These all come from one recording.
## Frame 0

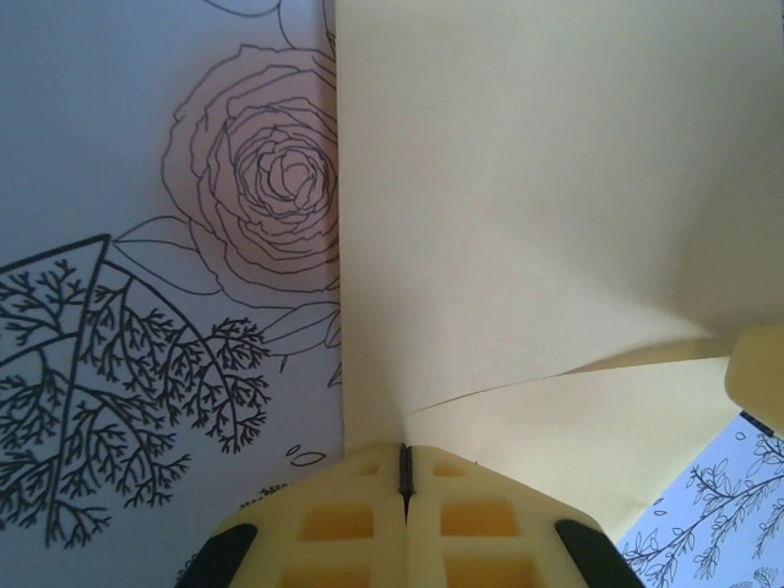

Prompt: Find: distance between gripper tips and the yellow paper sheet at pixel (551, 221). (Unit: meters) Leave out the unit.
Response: 0.058

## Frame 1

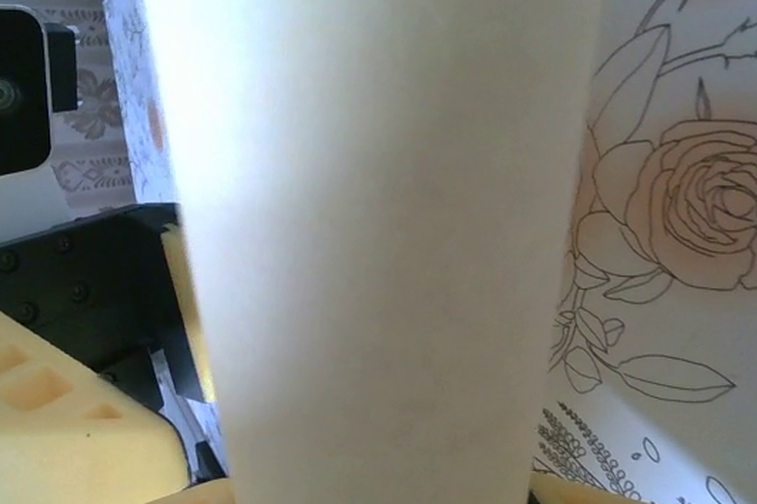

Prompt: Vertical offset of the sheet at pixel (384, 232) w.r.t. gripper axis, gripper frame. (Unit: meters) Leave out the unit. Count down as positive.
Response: -0.054

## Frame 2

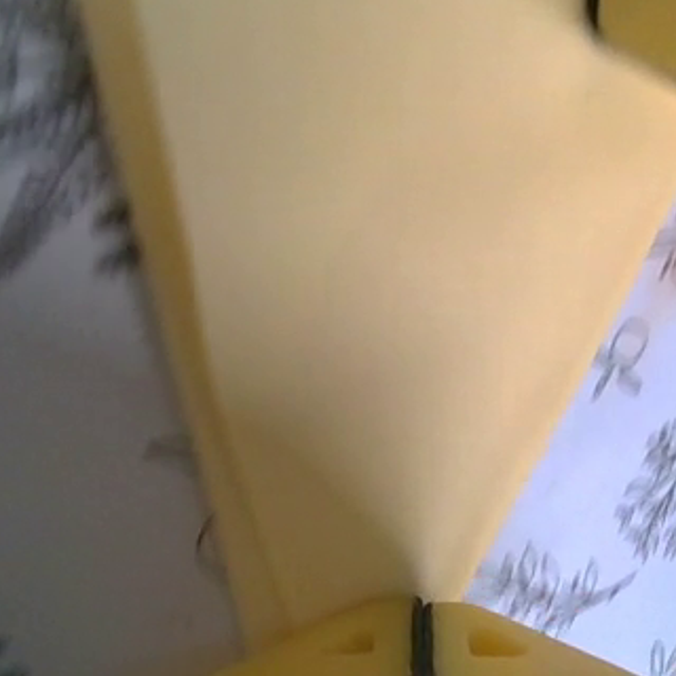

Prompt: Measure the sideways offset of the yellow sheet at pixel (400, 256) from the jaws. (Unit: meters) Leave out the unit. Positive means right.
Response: -0.002

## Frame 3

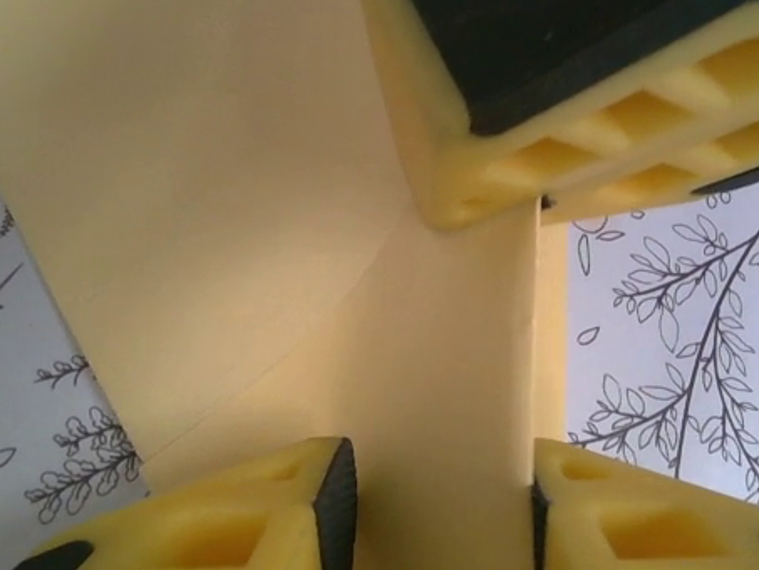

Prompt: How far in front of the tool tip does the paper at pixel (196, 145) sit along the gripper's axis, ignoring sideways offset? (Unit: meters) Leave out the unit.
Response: 0.056

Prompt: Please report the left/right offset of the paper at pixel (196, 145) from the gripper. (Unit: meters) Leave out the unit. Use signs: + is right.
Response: -0.047

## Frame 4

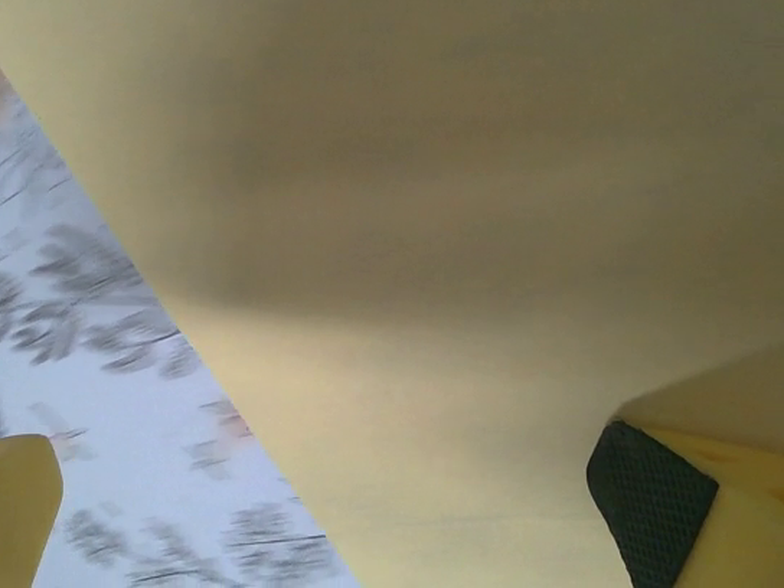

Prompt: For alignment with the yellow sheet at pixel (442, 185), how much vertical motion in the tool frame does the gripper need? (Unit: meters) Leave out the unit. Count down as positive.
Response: -0.041

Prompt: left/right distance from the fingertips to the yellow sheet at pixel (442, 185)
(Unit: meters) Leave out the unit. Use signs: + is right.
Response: +0.018

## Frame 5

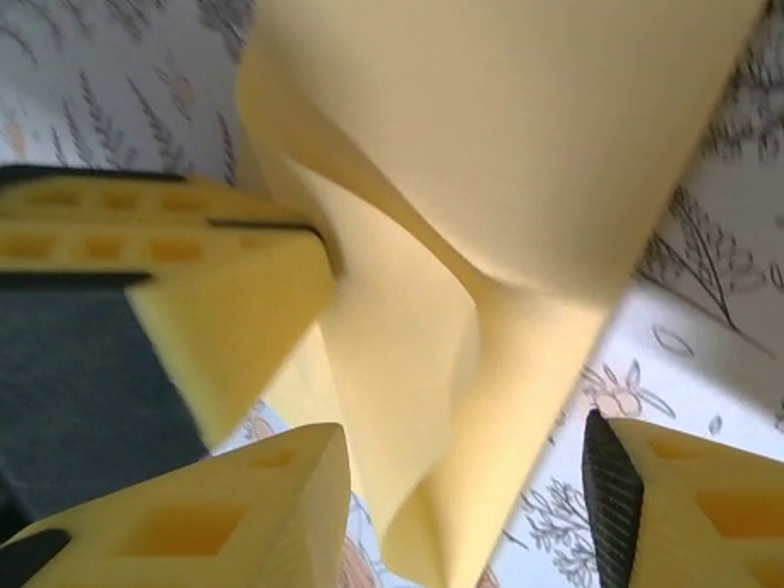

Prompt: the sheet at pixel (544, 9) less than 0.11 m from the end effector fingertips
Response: yes

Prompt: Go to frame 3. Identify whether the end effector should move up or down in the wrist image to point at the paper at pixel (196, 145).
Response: up

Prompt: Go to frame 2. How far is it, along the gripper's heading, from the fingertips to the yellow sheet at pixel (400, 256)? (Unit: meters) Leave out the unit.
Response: 0.007

